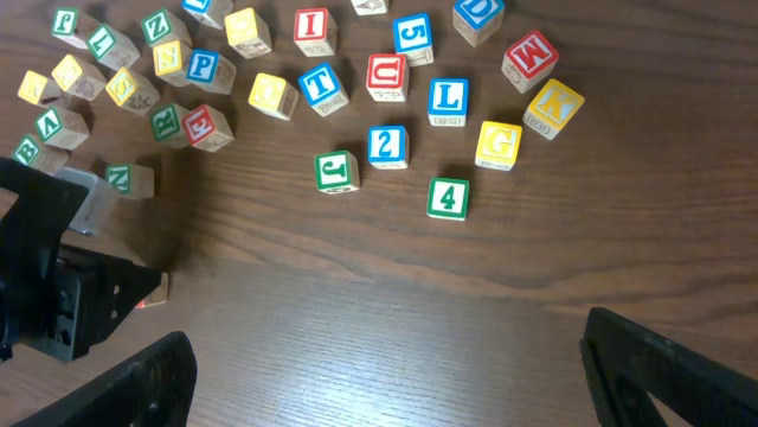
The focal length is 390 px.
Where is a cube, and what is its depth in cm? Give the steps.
Pixel: (448, 89)
Edges: (429, 102), (467, 102)
Size in the image = 467 - 429 = 38 px
True size ≈ 3.0 cm
Distance = focal length * true size / size in the image = 390 * 3.0 / 38 = 30.8 cm
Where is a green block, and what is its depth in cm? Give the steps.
Pixel: (445, 206)
Edges: (446, 219), (450, 180)
Size in the image = sqrt((450 - 446)^2 + (219 - 180)^2) = 39 px
True size ≈ 3.1 cm
Distance = focal length * true size / size in the image = 390 * 3.1 / 39 = 31.0 cm
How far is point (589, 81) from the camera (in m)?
0.316
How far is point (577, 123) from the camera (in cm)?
31.5
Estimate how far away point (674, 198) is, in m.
0.295
